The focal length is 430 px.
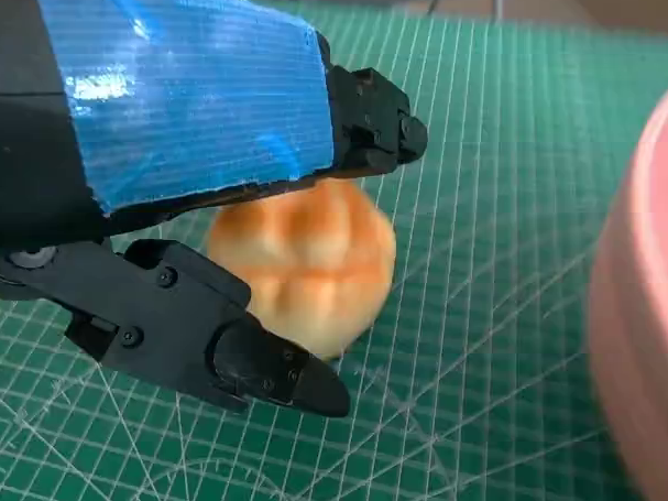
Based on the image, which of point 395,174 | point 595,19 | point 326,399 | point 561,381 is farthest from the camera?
point 595,19

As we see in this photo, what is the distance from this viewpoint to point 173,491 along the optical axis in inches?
5.87

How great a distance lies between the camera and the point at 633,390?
0.090 meters

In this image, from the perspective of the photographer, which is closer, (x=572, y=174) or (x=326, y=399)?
(x=326, y=399)

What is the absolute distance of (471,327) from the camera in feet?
0.594

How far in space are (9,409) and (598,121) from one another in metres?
0.325

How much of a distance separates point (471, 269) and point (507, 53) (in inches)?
7.08

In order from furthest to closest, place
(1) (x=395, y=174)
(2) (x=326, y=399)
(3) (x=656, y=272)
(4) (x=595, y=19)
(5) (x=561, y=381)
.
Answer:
(4) (x=595, y=19) → (1) (x=395, y=174) → (5) (x=561, y=381) → (2) (x=326, y=399) → (3) (x=656, y=272)

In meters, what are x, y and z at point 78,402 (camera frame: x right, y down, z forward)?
(-0.099, 0.059, 0.167)

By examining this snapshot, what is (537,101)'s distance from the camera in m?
0.262

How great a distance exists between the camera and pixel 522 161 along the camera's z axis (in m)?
0.234

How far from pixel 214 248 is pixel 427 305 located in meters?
0.092

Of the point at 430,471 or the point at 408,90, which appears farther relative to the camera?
the point at 408,90

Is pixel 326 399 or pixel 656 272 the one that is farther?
pixel 326 399

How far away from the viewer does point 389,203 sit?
0.219 metres

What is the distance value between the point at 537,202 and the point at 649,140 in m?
0.120

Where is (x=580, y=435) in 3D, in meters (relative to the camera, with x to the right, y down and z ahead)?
(0.091, 0.068, 0.156)

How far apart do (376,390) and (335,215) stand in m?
0.070

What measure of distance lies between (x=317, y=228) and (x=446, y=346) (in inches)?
2.90

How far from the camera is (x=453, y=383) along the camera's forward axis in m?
0.168

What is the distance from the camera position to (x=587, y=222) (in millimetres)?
210

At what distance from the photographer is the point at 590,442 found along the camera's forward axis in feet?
0.509

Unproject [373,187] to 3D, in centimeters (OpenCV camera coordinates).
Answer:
(2.1, -3.3, 22.5)
